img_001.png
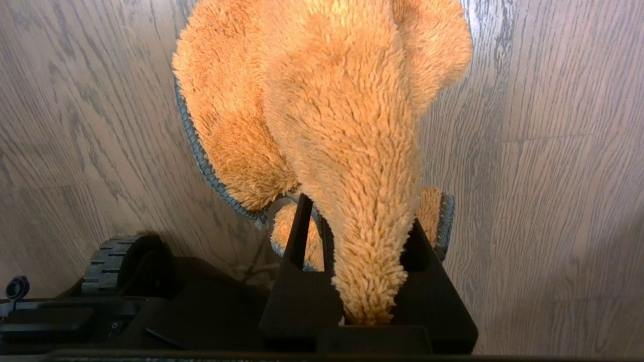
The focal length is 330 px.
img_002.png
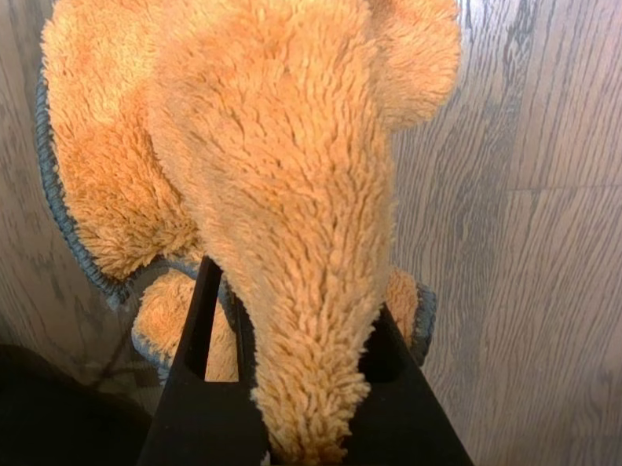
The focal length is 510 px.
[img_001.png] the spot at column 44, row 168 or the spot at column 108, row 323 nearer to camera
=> The spot at column 108, row 323.
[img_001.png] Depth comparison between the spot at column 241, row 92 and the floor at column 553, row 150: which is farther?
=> The floor at column 553, row 150.
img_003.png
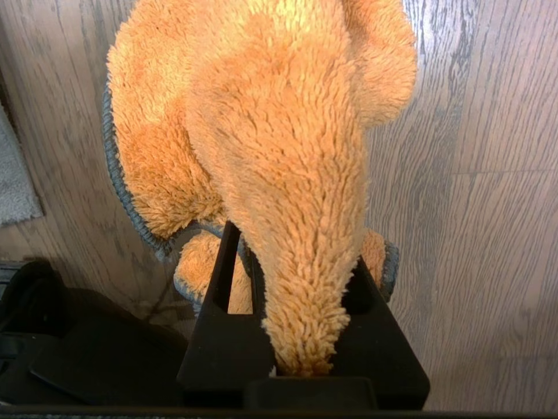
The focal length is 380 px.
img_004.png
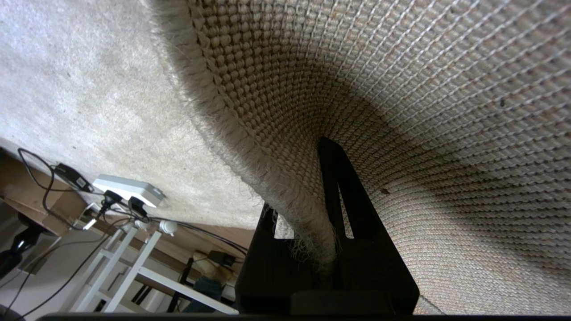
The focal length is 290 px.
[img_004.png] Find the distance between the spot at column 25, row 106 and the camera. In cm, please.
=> 45.8 cm.
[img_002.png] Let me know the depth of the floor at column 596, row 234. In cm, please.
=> 50.2 cm.
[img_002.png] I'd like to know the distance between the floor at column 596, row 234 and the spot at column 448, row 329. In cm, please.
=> 15.9 cm.
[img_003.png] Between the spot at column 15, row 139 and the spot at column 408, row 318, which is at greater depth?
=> The spot at column 408, row 318.
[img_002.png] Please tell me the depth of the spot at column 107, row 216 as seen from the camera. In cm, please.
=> 9.9 cm.
